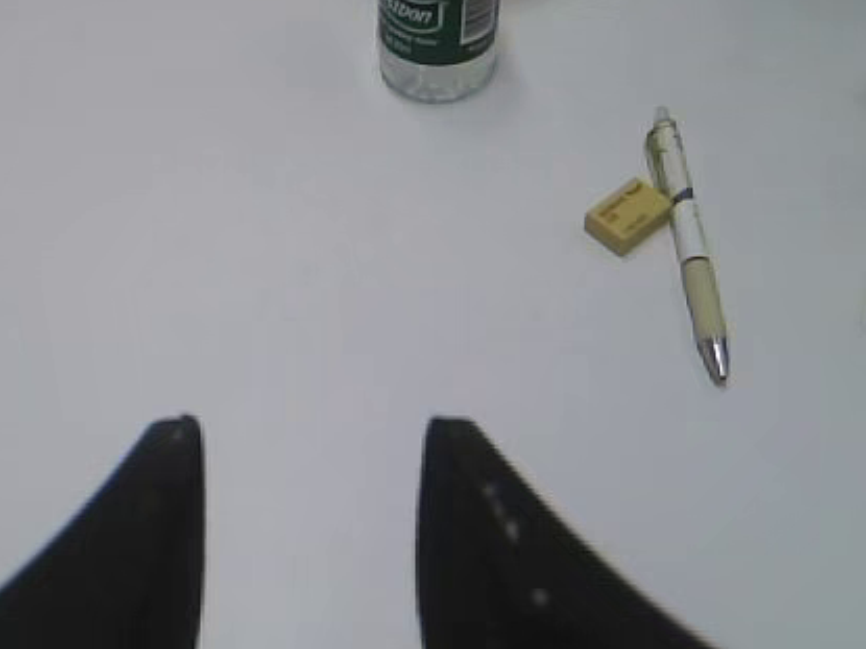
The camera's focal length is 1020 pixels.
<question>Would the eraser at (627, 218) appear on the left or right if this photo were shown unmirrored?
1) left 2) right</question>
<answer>2</answer>
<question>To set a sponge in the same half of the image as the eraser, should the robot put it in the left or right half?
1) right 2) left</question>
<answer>1</answer>
